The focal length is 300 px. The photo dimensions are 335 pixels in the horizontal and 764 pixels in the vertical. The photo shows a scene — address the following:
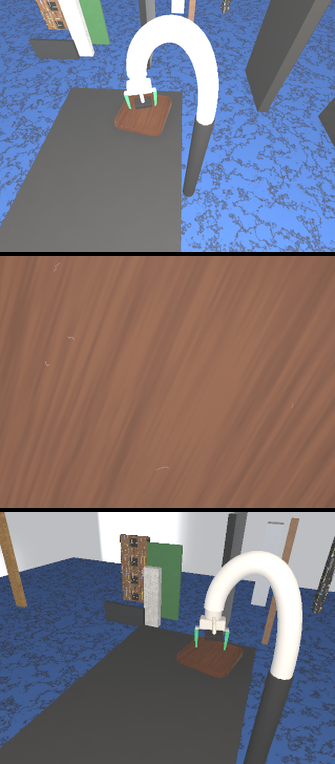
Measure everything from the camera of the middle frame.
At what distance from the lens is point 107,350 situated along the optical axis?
124 millimetres

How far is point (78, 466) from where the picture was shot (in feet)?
0.454

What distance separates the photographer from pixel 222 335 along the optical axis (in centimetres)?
12.2

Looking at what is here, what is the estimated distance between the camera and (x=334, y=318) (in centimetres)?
12.0

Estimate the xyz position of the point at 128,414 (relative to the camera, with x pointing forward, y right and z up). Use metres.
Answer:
(0.131, -0.017, -0.015)

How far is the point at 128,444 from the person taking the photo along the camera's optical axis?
13.5 centimetres

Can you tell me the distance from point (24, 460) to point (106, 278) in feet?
0.303

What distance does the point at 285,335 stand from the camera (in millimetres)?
122

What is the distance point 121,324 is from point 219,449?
0.231 ft

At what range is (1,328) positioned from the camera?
0.122m

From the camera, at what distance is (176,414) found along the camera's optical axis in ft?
0.430

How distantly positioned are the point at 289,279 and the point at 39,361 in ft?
0.351

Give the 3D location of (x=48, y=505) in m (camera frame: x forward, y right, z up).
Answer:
(0.144, -0.059, -0.061)

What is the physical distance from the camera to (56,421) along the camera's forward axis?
0.132 m

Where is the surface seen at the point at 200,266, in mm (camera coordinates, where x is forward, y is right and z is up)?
(115, 13, 44)
